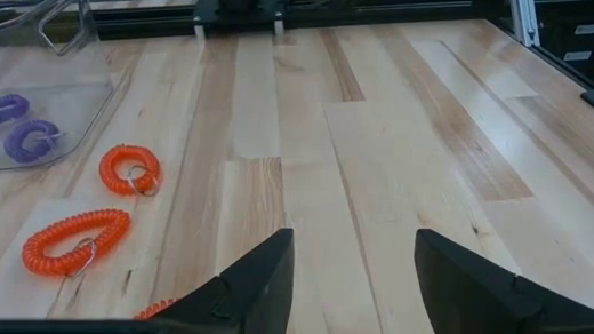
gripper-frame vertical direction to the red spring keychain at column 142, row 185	down
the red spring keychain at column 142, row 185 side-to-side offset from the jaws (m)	0.143 to the left
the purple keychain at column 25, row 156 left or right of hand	left
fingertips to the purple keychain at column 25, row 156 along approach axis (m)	0.186
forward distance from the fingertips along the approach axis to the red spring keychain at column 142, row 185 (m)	0.154
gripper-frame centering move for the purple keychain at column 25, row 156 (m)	0.250 to the left, then 0.025 down
